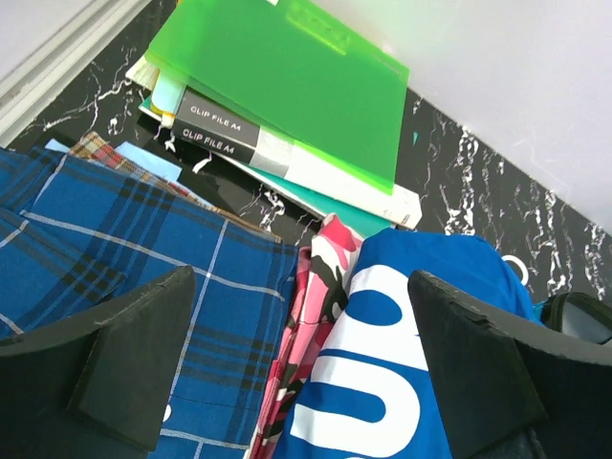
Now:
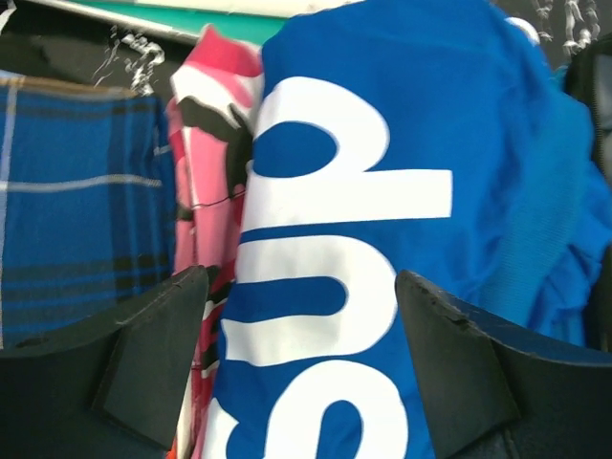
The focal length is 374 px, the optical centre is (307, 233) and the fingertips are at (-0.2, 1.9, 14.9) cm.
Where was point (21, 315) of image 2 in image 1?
[195, 356]
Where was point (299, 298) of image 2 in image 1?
[353, 404]
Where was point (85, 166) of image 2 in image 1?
[254, 278]
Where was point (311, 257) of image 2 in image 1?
[368, 379]
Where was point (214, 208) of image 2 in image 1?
[309, 327]
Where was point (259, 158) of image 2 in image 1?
[351, 305]
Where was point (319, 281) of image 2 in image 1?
[369, 397]
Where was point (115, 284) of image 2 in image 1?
[249, 356]
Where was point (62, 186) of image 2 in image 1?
[239, 286]
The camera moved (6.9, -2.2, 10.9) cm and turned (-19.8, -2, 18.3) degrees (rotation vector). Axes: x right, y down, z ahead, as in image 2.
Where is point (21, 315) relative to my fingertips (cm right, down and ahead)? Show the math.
Match in image 1: (195, 356)
Lens distortion: small
Corrected for the turn = (195, 356) rotated by (19.8, 2, -18.3) degrees = (237, 249)
Shift in x = 237 − 21 = 216 px
Pixels from centre = 237 − 307 = -70 px
Depth = (focal length × move right − pixels from centre × move ahead) ÷ shift = (374 × 6.9 − (-70) × 10.9) ÷ 216 = (2580.6 − (-763)) ÷ 216 = 3343.6 ÷ 216 = 15.5 cm
Right of the camera = (x − centre x) × depth ÷ focal length = (21 − 307) × 15.5 ÷ 374 = -11.9 cm
Down from the camera = (y − centre y) × depth ÷ focal length = (315 − 233) × 15.5 ÷ 374 = 3.4 cm
From the fingertips = (right, down, depth) − fingertips = (-11.9, 3.4, 15.5) − (-0.2, 1.9, 14.9) = (-11.7, 1.5, 0.6) cm
Between the fingers? no
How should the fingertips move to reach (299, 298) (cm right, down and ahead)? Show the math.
Match in image 1: (353, 404)
Lens distortion: small
Corrected for the turn = (353, 404) rotated by (19.8, 2, -18.3) degrees = (390, 244)
Shift in x = 390 − 299 = 91 px
Pixels from centre = 390 − 307 = 83 px
Depth = (focal length × move right − pixels from centre × move ahead) ÷ shift = (374 × 6.9 − 83 × 10.9) ÷ 91 = (2580.6 − 904.7) ÷ 91 = 1675.9 ÷ 91 = 18.4 cm
Right of the camera = (x − centre x) × depth ÷ focal length = (299 − 307) × 18.4 ÷ 374 = -0.4 cm
Down from the camera = (y − centre y) × depth ÷ focal length = (298 − 233) × 18.4 ÷ 374 = 3.2 cm
From the fingertips = (right, down, depth) − fingertips = (-0.4, 3.2, 18.4) − (-0.2, 1.9, 14.9) = (-0.2, 1.3, 3.5) cm
Between the fingers? no
